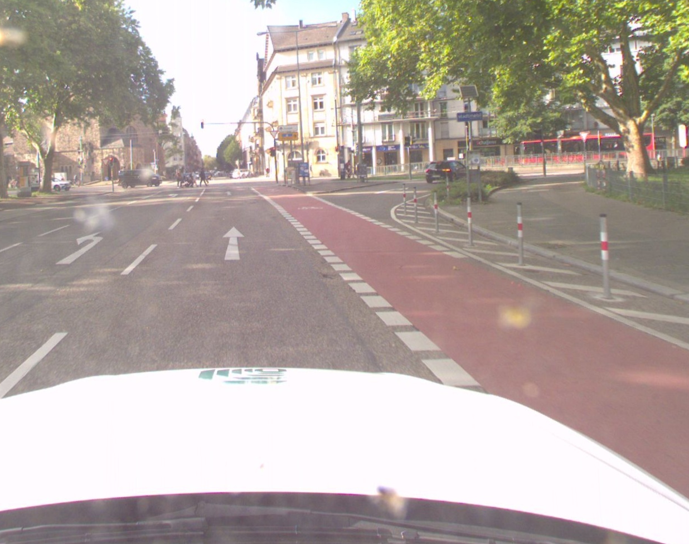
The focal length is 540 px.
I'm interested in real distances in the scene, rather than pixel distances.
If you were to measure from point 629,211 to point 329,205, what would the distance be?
30.1 ft

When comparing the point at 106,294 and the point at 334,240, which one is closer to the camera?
the point at 106,294

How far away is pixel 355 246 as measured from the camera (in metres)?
10.7

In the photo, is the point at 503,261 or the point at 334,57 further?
the point at 334,57

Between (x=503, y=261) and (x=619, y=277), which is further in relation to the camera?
(x=503, y=261)

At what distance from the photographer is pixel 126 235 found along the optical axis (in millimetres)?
12129

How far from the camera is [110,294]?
6.35 metres

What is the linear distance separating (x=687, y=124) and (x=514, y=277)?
61.0 meters

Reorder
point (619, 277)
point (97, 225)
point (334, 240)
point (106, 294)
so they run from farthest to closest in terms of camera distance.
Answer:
point (97, 225) > point (334, 240) > point (619, 277) > point (106, 294)

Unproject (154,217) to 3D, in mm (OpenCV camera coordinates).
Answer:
(-6179, -1621, 16792)

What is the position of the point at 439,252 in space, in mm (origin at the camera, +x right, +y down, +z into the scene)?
(1546, -364, 9962)

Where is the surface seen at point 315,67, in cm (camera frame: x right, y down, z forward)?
(-396, -2820, 7362)

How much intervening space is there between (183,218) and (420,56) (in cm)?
1825

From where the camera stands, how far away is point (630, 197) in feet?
57.4

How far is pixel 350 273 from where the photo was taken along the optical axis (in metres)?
8.08

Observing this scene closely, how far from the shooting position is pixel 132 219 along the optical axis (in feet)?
53.9

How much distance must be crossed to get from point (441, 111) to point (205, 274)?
7378 centimetres

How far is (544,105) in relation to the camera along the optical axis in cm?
6863

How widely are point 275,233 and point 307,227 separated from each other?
4.29ft

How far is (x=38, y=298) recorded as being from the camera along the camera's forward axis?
6.13 meters

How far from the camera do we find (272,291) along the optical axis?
6.68 meters

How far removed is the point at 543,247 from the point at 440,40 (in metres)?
18.4

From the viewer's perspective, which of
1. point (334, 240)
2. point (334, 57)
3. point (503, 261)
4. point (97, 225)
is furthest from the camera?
point (334, 57)
